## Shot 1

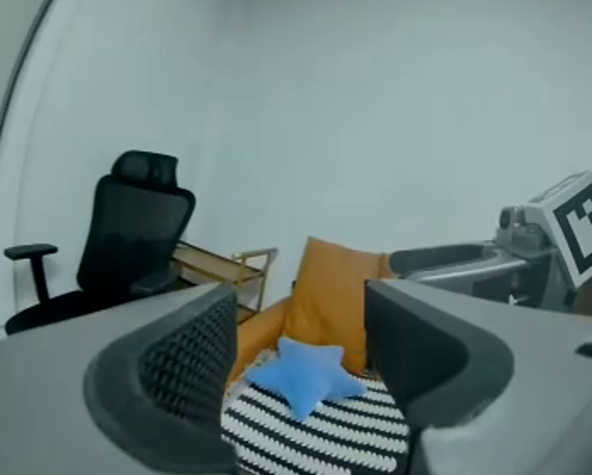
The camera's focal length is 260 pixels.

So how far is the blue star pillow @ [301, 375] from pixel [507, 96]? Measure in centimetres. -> 142.3
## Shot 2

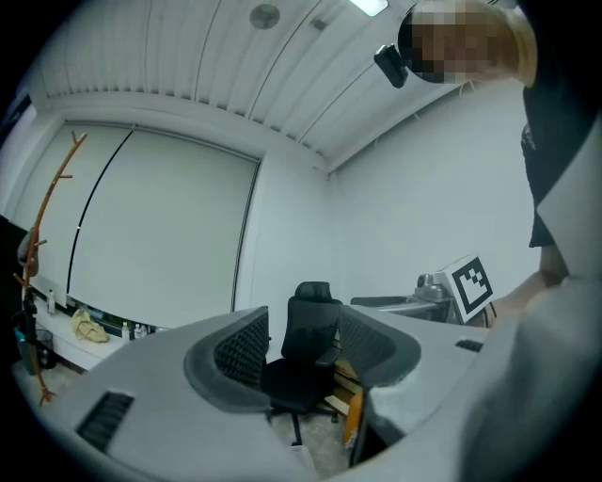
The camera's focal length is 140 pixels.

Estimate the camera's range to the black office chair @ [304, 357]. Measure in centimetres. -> 91.6
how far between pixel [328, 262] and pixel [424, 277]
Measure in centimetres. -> 144.5
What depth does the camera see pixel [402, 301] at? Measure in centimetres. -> 19.4
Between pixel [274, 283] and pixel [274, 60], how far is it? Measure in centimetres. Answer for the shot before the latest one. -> 128.6
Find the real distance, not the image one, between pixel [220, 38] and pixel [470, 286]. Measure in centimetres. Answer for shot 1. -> 194.4
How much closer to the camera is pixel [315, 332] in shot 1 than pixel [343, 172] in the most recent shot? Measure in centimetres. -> 79.6
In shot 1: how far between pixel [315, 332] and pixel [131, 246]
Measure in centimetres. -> 85.2
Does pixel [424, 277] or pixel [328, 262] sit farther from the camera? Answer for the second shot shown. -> pixel [328, 262]
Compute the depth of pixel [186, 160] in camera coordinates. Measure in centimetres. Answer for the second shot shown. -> 115.1
